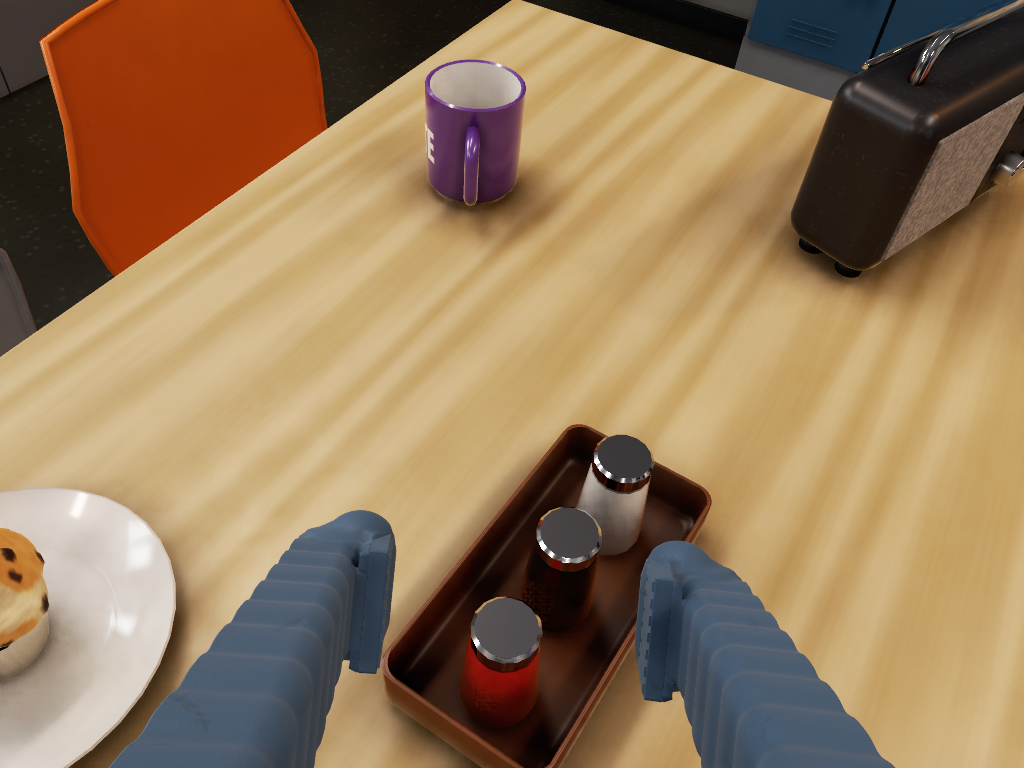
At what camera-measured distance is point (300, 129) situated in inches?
43.31

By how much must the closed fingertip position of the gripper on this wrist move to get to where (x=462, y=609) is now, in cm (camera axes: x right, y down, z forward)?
(-2.9, 5.3, 19.0)

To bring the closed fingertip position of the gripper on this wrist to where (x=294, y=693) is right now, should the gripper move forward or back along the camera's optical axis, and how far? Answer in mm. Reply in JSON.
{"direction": "back", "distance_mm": 144}

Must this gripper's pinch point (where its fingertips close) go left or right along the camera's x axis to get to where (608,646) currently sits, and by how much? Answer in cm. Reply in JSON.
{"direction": "right", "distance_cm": 5.2}

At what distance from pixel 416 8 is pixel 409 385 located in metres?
2.315

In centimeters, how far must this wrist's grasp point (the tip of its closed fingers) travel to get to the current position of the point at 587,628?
20.2

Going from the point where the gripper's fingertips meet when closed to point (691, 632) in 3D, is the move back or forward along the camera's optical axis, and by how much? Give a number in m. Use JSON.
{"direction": "back", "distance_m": 0.057}

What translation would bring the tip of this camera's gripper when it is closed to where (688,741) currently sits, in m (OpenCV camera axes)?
(0.091, 0.112, 0.153)

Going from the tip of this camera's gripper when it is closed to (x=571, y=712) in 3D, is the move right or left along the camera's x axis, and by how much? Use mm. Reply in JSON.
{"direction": "right", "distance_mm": 30}

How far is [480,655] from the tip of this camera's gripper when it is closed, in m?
0.116

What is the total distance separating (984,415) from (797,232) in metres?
0.205

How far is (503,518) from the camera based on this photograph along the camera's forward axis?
498 millimetres

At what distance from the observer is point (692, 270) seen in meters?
0.703

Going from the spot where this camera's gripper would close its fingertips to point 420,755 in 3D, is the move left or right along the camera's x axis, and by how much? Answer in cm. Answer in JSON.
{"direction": "left", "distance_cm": 4.7}

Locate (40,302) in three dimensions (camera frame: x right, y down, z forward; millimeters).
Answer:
(-913, -158, 1665)

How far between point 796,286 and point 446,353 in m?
0.295

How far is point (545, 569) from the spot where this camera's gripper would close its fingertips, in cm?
14.9

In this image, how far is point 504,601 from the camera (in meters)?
0.410

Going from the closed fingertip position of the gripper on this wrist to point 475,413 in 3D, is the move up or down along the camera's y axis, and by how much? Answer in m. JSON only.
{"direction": "up", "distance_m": 0.054}

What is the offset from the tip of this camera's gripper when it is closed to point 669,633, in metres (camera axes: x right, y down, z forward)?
(0.047, 0.002, -0.034)
